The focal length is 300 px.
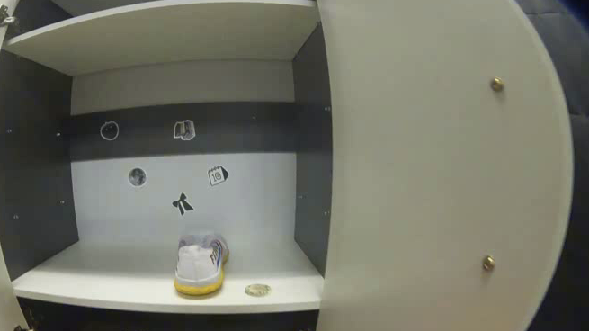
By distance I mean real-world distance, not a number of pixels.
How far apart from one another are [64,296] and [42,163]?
1.007 feet

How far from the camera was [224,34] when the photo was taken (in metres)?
0.45

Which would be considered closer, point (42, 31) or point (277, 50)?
point (42, 31)

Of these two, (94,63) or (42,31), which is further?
(94,63)

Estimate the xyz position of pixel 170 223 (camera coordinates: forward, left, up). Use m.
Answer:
(0.555, 0.261, -0.136)

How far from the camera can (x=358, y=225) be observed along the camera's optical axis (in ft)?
0.88

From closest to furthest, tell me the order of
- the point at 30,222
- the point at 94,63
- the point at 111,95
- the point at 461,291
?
the point at 461,291
the point at 30,222
the point at 94,63
the point at 111,95

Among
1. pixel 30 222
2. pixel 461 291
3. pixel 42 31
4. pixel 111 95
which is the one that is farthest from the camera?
pixel 111 95

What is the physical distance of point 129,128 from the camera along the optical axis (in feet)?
1.75

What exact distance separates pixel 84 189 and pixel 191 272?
40.6 centimetres

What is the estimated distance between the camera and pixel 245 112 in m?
0.60

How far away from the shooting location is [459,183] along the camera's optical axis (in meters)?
0.15

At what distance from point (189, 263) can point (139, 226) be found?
0.31 metres

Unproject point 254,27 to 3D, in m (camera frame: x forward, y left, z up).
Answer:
(0.426, 0.049, 0.265)

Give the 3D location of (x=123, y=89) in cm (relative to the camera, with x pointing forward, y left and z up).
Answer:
(53.0, 35.3, 20.9)

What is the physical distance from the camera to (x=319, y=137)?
0.45m

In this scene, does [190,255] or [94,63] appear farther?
[94,63]

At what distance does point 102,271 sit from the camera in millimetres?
351

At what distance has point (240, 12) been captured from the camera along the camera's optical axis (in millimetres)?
368

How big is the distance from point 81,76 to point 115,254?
1.549ft

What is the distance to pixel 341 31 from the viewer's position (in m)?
0.29

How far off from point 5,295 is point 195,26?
55.9cm

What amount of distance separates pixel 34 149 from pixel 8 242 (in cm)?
20.6
